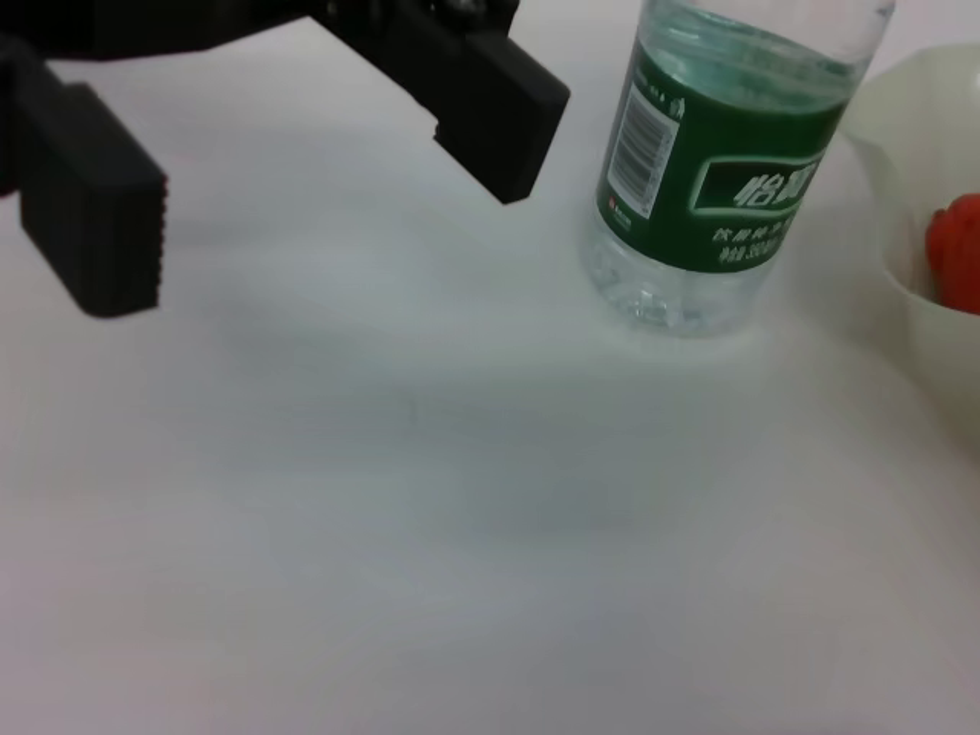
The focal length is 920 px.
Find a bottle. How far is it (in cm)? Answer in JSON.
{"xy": [740, 91], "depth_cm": 23.1}
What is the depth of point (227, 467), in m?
0.24
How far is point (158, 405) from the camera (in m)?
0.25
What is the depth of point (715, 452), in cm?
26.4
